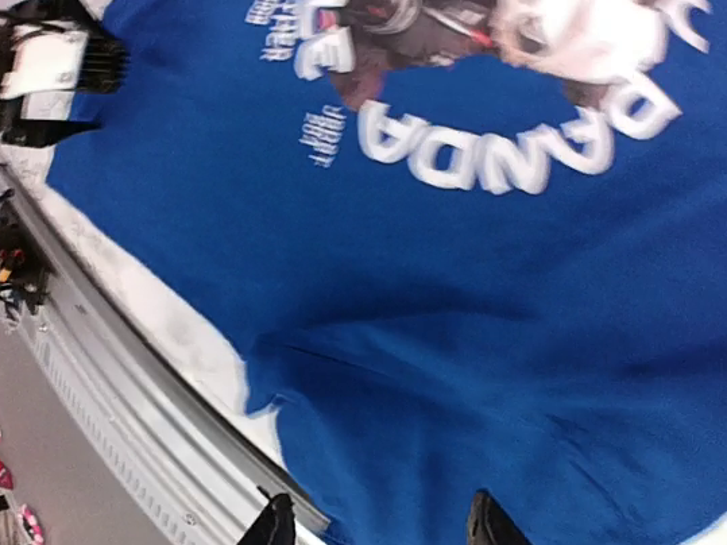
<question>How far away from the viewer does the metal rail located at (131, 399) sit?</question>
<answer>around 33.6 cm</answer>
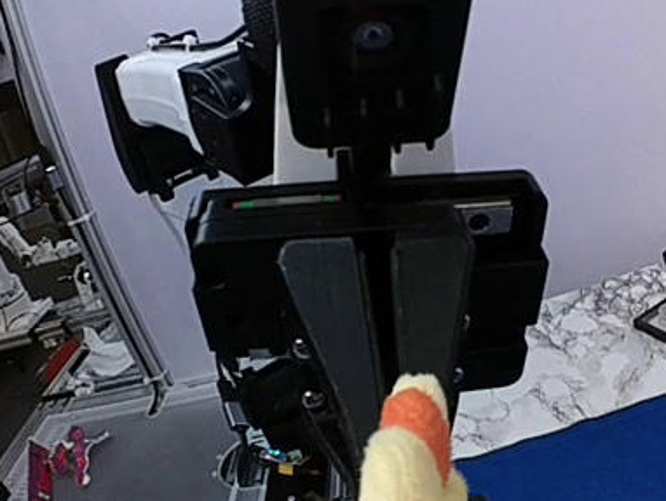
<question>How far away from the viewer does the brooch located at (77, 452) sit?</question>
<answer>around 77.5 cm</answer>
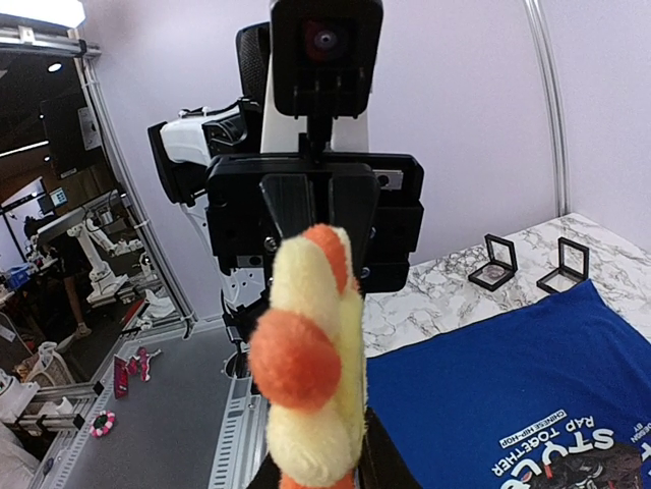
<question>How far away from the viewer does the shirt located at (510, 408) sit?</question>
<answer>around 36.8 cm</answer>
